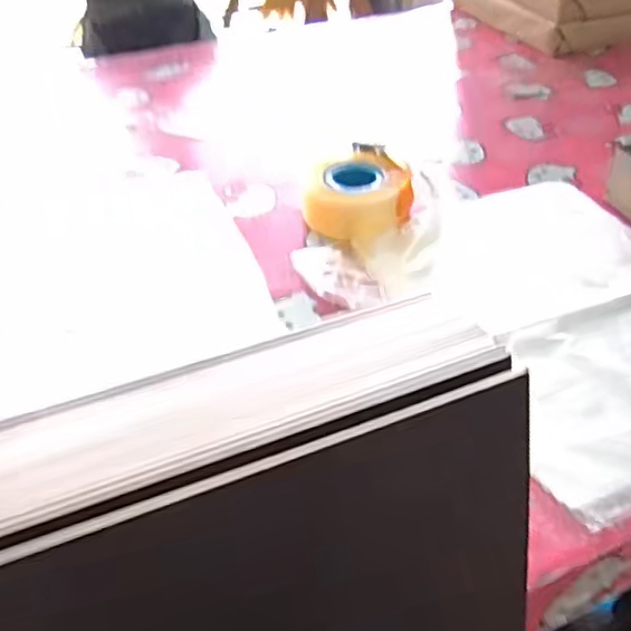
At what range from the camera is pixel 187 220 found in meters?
0.84

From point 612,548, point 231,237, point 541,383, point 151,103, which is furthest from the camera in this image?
point 151,103

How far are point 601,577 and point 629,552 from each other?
2.9cm

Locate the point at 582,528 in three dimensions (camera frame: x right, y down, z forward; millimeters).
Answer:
(201, 161, 490)

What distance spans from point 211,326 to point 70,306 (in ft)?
0.47

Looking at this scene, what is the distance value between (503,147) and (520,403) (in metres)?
0.77

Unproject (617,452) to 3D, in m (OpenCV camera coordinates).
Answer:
(0.261, 0.119, 0.561)

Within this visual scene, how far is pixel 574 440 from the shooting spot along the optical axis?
577 millimetres

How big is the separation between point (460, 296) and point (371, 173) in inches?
7.86

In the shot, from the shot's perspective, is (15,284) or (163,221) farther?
(163,221)

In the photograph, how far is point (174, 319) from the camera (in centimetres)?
68.9

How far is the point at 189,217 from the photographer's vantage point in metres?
0.84

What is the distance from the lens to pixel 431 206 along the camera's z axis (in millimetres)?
825

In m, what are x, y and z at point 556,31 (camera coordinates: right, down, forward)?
(0.440, -0.516, 1.198)

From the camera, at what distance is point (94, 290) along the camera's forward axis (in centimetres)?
72.0

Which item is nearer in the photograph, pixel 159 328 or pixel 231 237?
pixel 159 328

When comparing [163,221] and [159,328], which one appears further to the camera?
[163,221]

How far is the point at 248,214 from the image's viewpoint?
831mm

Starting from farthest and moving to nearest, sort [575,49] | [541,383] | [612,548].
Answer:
[575,49], [541,383], [612,548]

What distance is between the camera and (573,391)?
59.1cm

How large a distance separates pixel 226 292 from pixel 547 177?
0.47 meters

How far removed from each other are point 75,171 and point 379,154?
463mm

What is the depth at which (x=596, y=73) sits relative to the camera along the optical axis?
3.781 feet
